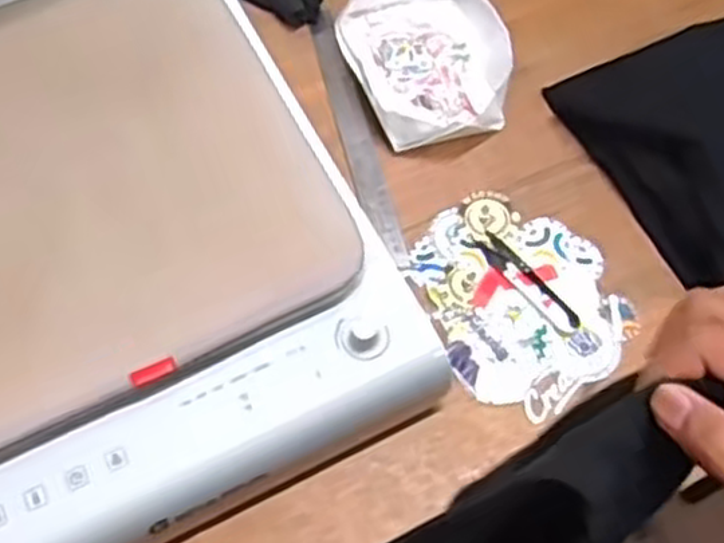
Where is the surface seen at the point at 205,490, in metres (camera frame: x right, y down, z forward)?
(-0.118, 0.163, 0.715)

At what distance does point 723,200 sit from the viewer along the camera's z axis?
0.796m

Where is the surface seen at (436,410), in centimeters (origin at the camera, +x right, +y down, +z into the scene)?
(6.2, 11.6, 80.2)

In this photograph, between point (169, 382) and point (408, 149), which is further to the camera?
point (408, 149)

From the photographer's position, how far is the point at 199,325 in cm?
74.0

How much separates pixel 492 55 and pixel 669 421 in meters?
0.642

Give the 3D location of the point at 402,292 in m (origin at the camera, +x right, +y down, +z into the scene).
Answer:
(0.032, 0.016, 0.753)

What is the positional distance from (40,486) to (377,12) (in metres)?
0.563

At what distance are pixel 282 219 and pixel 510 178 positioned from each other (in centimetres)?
24.6

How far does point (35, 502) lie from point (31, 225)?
0.698 ft

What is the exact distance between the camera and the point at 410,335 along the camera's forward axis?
0.740 meters

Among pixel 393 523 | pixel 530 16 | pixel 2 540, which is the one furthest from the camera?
pixel 530 16

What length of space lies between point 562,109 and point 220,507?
19.51 inches

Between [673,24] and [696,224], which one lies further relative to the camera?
[673,24]

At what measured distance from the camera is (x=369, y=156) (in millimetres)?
891

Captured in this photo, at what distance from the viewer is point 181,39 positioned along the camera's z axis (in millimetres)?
798

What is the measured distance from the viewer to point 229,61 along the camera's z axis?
31.62 inches

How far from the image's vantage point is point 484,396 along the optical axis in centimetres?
79.9

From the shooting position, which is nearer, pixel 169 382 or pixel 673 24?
pixel 169 382

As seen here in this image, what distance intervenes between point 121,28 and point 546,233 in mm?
421

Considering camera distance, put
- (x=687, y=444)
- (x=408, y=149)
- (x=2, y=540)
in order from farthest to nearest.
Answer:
1. (x=408, y=149)
2. (x=2, y=540)
3. (x=687, y=444)

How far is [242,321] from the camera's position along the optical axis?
2.446ft

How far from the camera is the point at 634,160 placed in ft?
2.812
